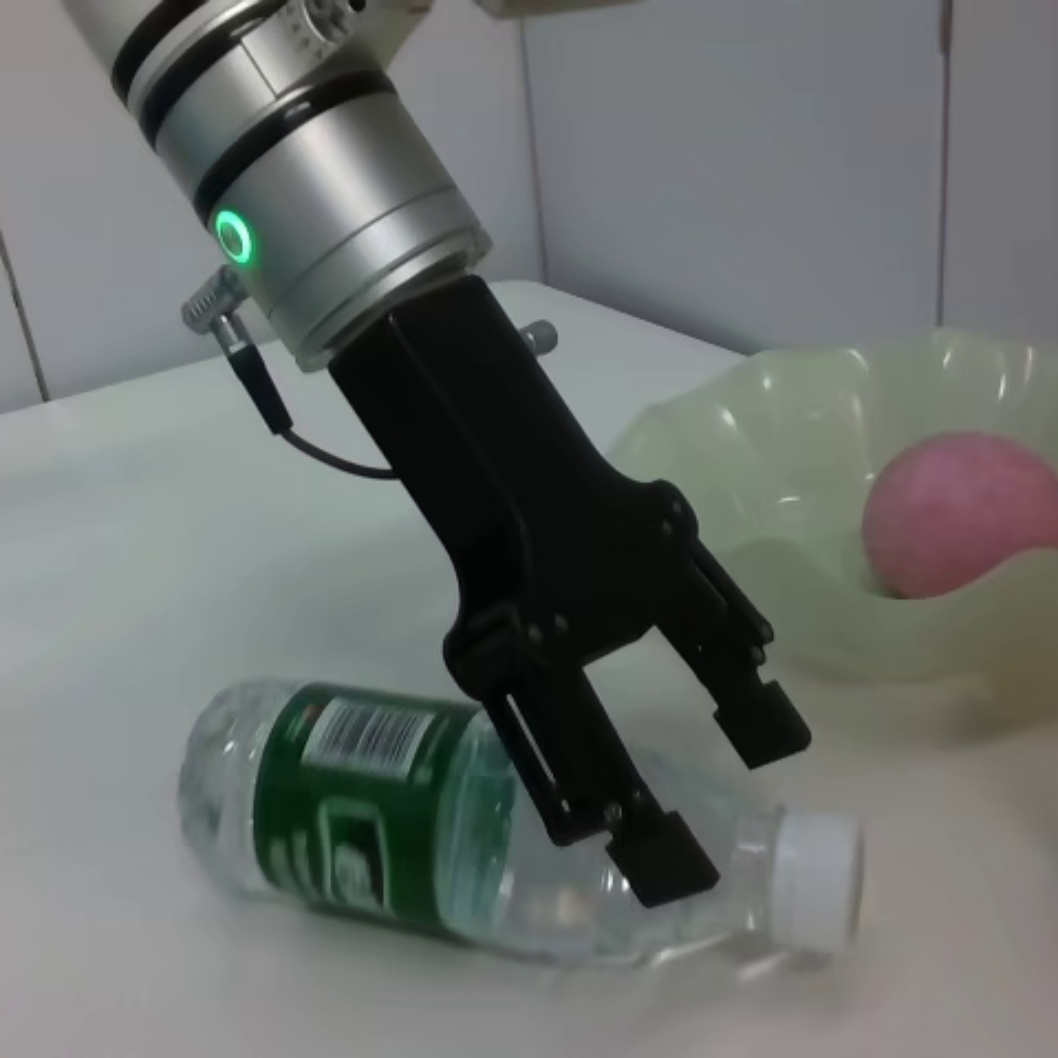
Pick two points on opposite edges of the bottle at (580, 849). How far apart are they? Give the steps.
Physical size ≈ 18.5 cm
Edges: (186, 759), (856, 913)
Size in pixels = √((856 − 186)² + (913 − 759)²) = 687 px
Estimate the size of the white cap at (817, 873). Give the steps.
Physical size ≈ 3.3 cm
Edges: (812, 950), (821, 814)
Size in pixels = √((821 − 812)² + (950 − 814)²) = 136 px
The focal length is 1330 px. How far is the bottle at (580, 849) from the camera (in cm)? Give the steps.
Distance = focal length × physical size ÷ size in pixels = 1330 × 18.5 ÷ 687 = 35.8 cm
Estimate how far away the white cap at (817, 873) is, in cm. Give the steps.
Distance = focal length × physical size ÷ size in pixels = 1330 × 3.3 ÷ 136 = 32.3 cm
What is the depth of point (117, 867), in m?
0.42
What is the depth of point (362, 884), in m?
0.35
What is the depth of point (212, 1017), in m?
0.36
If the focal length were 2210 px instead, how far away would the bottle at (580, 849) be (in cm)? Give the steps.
Distance = focal length × physical size ÷ size in pixels = 2210 × 18.5 ÷ 687 = 59.5 cm
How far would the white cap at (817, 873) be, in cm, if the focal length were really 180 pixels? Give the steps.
Distance = focal length × physical size ÷ size in pixels = 180 × 3.3 ÷ 136 = 4.4 cm
